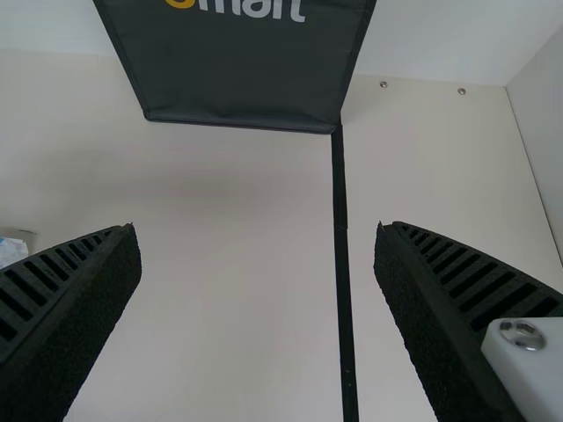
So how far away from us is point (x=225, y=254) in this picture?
44.8 centimetres
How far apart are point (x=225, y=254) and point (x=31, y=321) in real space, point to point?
38.1 centimetres
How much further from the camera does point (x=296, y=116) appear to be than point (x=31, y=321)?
44.8 centimetres
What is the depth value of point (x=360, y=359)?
40.8 centimetres
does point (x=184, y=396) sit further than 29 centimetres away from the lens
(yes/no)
Yes
